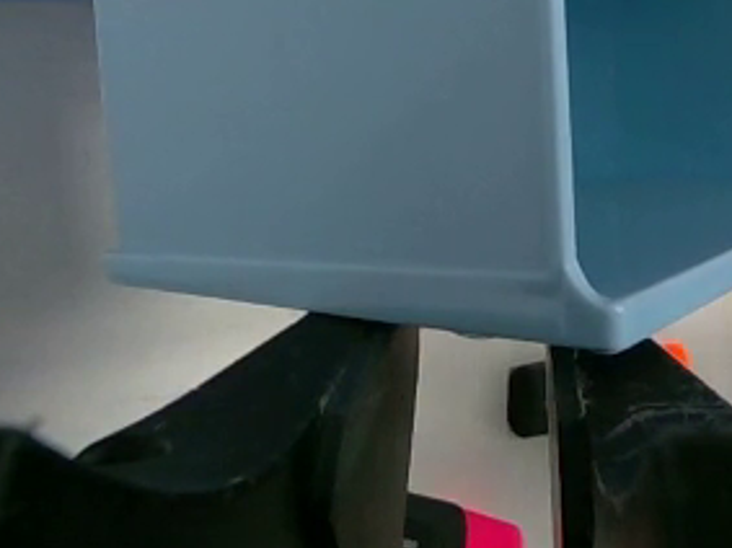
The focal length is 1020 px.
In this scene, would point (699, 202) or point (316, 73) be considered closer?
point (316, 73)

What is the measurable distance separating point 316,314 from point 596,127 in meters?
0.07

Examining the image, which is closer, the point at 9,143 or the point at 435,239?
the point at 435,239

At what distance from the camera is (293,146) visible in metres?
0.11

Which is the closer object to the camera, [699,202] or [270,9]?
[270,9]

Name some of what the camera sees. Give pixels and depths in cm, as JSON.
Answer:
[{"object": "open light blue drawer", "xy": [360, 94], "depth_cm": 10.1}]

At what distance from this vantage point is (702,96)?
5.89 inches

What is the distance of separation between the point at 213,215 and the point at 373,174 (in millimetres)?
25

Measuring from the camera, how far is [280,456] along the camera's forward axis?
0.07 m

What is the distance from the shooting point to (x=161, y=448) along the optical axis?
3.07 inches

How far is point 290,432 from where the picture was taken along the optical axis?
81 mm

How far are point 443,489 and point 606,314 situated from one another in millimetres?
243

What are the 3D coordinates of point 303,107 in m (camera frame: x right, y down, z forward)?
(-0.006, -0.017, 0.107)

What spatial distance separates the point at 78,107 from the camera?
0.23 metres

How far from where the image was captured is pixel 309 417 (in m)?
0.09

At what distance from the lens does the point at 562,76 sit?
87mm

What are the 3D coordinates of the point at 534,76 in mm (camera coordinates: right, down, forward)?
(15, -17, 87)

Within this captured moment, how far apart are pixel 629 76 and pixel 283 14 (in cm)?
7.2
